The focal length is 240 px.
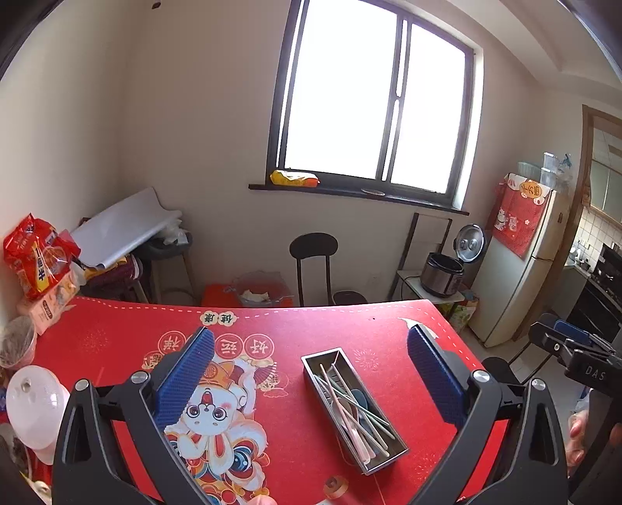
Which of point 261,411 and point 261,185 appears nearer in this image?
point 261,411

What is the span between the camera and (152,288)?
1.021 metres

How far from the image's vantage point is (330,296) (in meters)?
1.218

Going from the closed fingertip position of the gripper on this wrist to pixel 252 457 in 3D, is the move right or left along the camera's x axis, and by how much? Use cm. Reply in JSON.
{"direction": "left", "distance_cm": 9.8}

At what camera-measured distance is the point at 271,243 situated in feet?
4.418

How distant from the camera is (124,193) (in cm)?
102.1

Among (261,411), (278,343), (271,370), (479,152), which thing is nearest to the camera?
(261,411)

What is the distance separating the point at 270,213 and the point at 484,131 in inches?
66.04

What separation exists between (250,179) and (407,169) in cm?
104.6

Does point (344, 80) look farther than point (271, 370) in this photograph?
Yes

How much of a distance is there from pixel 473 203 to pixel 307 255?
1418mm

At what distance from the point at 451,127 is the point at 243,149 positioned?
1481 mm

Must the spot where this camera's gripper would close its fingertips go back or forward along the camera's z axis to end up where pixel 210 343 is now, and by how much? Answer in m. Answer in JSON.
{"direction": "back", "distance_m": 0.022}

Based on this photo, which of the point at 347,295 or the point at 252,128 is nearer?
the point at 252,128

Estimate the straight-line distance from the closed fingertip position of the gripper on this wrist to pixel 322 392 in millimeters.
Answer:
358

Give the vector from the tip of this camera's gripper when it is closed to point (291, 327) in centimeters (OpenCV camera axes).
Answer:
(-4.5, 14.7, 48.5)

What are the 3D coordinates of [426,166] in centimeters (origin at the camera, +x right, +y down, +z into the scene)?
(84.6, -66.5, 148.5)

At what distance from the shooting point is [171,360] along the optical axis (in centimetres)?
8.0

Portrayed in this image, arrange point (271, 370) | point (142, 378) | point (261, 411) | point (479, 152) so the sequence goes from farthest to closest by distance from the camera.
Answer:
point (479, 152), point (271, 370), point (261, 411), point (142, 378)

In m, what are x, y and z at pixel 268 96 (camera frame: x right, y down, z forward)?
(-0.204, -0.814, 0.996)

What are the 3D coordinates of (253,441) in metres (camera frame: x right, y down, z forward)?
(-0.100, 0.327, 0.329)

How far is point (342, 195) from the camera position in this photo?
4.226ft

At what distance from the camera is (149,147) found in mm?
956

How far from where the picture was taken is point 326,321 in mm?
652

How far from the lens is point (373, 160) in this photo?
1.384 m

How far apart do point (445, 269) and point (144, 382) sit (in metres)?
1.508

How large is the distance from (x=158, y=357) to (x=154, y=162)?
3.405 feet
